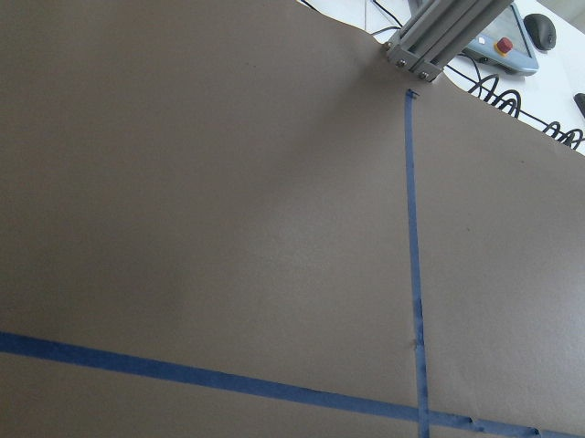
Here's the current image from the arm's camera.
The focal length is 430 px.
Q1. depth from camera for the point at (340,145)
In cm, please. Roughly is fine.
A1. about 40 centimetres

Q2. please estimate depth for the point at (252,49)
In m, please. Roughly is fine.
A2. about 0.40 metres

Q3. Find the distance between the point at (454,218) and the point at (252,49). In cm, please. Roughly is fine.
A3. about 26 centimetres

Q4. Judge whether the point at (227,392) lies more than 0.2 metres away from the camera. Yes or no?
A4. yes

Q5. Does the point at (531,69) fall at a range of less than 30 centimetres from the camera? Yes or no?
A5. no

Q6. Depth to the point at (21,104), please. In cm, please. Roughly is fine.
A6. about 28 centimetres

